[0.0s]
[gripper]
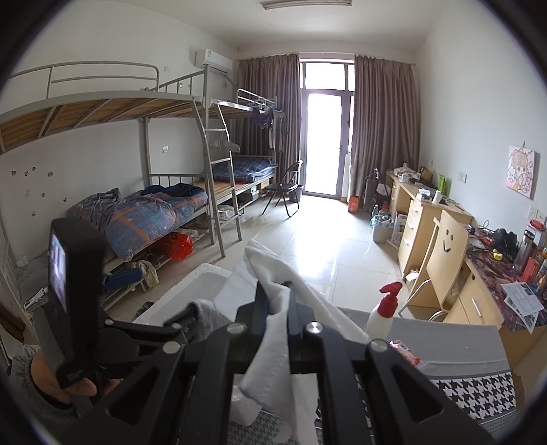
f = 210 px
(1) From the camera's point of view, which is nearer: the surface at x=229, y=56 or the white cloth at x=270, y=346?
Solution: the white cloth at x=270, y=346
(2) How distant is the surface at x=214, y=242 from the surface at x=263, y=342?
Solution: approx. 2.17 metres
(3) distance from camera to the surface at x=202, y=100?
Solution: approx. 1.50 metres
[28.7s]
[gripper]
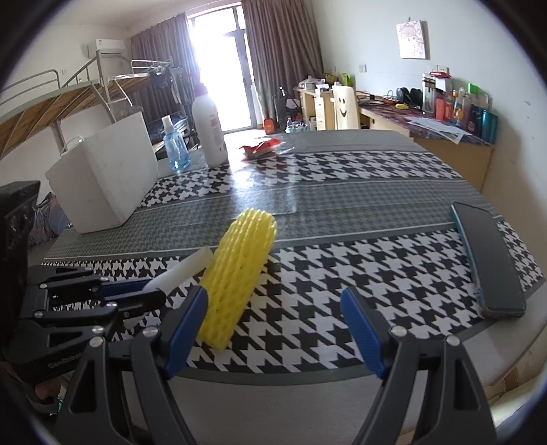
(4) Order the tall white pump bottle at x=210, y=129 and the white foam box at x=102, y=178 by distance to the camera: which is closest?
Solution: the white foam box
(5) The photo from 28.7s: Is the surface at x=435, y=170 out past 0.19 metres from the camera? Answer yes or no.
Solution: yes
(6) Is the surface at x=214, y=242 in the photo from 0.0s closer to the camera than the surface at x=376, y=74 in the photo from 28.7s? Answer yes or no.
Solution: no
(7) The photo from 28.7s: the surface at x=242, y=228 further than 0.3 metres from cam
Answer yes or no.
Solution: no
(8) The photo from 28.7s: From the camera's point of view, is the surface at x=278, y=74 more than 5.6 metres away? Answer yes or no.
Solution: no
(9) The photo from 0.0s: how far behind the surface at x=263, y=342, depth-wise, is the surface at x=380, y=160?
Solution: approx. 2.92 metres
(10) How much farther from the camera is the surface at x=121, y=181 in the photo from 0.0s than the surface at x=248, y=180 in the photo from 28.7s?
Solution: 1.50 metres
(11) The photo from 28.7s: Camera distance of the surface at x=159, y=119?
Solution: approx. 3.01 metres
